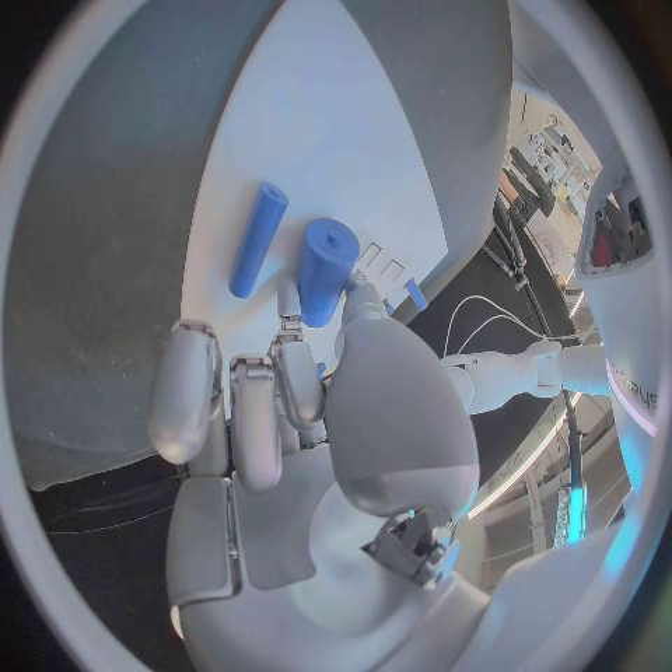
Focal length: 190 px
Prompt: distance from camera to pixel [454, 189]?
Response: ~6.3 inches.

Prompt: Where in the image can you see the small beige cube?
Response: I don't see a small beige cube.

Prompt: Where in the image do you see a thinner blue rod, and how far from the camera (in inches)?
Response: [258, 240], 3.1 inches

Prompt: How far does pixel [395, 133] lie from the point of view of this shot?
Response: ~3.2 inches.

